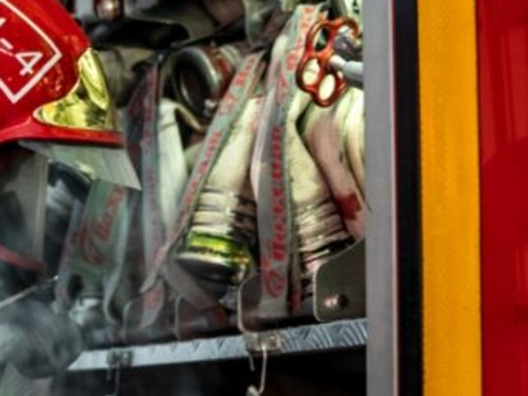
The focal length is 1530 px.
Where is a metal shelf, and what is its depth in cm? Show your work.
Position in the image: (230, 345)
Edge pixels: (71, 364), (365, 333)
Apparent size = √((365 − 71)² + (364 − 333)²) = 296 px
Physical size ≈ 30.4 cm
Distance from the camera = focal length × physical size ÷ apparent size = 1530 × 30.4 ÷ 296 = 157.1 cm
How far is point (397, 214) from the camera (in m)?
1.084
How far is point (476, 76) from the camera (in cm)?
109.0
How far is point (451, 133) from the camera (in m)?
1.084
